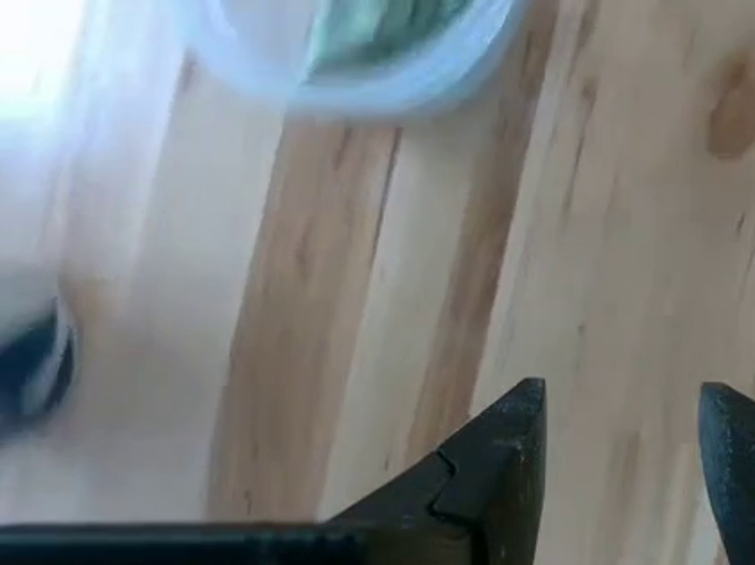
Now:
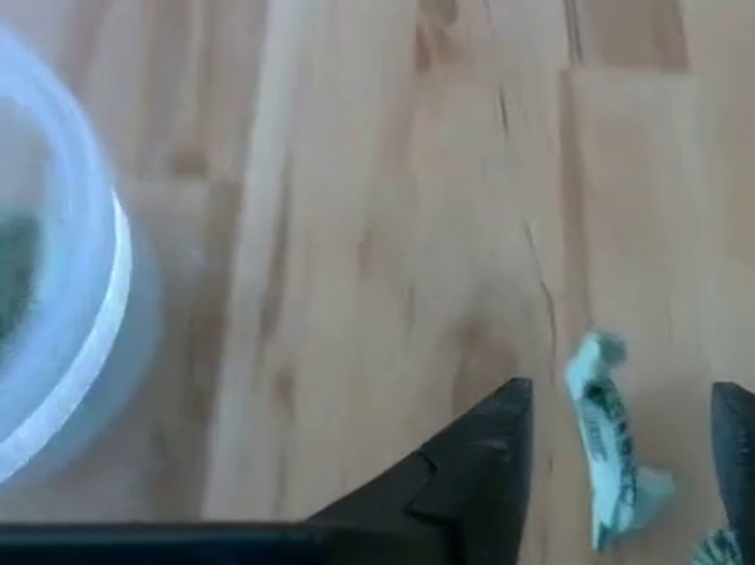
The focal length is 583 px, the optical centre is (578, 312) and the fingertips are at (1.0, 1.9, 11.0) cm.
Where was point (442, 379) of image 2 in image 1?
[702, 110]
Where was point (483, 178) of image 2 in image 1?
out of view
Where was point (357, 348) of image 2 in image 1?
[644, 70]
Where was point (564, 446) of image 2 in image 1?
out of view
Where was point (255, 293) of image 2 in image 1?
[577, 10]
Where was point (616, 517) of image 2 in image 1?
out of view
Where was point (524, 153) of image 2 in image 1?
out of view
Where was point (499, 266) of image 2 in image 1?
out of view
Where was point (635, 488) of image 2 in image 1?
out of view
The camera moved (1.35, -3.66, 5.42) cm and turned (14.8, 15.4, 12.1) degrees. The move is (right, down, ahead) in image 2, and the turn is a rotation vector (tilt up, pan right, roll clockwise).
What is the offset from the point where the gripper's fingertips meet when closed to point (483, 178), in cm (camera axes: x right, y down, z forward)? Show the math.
In image 1: out of view, so can't triangulate
Estimated depth: about 16.9 cm
Right of the camera = (x - centre x) * depth / focal length = (483 - 578) * 16.9 / 583 = -2.8 cm
Down from the camera = (y - centre y) * depth / focal length = (178 - 312) * 16.9 / 583 = -3.9 cm
From the fingertips = (right, down, depth) - fingertips = (-2.8, -3.9, 16.9) - (1.0, 1.9, 11.0) = (-3.8, -5.8, 5.9) cm
Between the fingers? no
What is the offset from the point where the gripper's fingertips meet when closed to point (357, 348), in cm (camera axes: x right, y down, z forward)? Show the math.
In image 1: (644, 70)
Lens distortion: small
Without the rotation = (644, 70) rotated by (-14.8, -15.4, -12.1) degrees = (453, 238)
Shift in y = 238 - 348 = -110 px
Pixels from centre = 238 - 312 = -74 px
Depth = (focal length * move down - pixels from centre * move ahead) / shift = (583 * (-3.66) - (-74) * 5.42) / (-110) = (-2133.78 - (-401.08)) / (-110) = -1732.7 / (-110) = 15.8 cm
Right of the camera = (x - centre x) * depth / focal length = (357 - 578) * 15.8 / 583 = -6.0 cm
Down from the camera = (y - centre y) * depth / focal length = (348 - 312) * 15.8 / 583 = 1.0 cm
From the fingertips = (right, down, depth) - fingertips = (-6.0, 1.0, 15.8) - (1.0, 1.9, 11.0) = (-7.0, -0.9, 4.8) cm
Between the fingers? no
